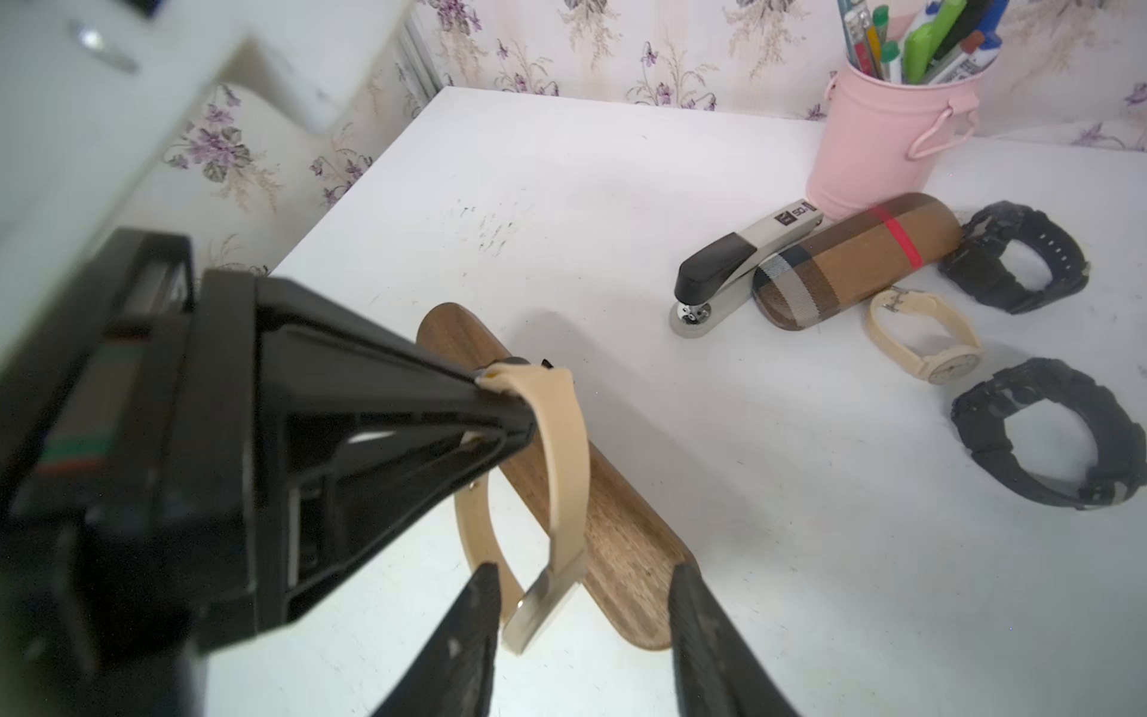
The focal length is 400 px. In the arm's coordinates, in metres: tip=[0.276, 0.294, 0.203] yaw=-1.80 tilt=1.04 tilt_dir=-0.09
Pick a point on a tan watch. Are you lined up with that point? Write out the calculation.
Tan watch: at (569, 446)
Spot straight below the gripper: (633, 606)
Offset right in the image ≈ -0.002 m
Offset up in the image ≈ 0.029 m
Image right, in the arm's axes = (cos(yaw), sin(yaw)) = (cos(-1.80), sin(-1.80)) = (-0.227, -0.974)
Image up, in the arm's axes = (-sin(yaw), cos(yaw)) = (0.974, -0.227)
Move = offset right × image right + offset up × image up = -0.002 × (-0.227, -0.974) + 0.029 × (0.974, -0.227) = (0.029, -0.005) m
Target = tip + move = (0.276, 0.294) + (0.029, -0.005) = (0.305, 0.289) m
Length of the move = √(0.029² + (-0.005)²) = 0.029 m
Lined up (within 0.02 m)? 0.029 ≥ 0.02, so no
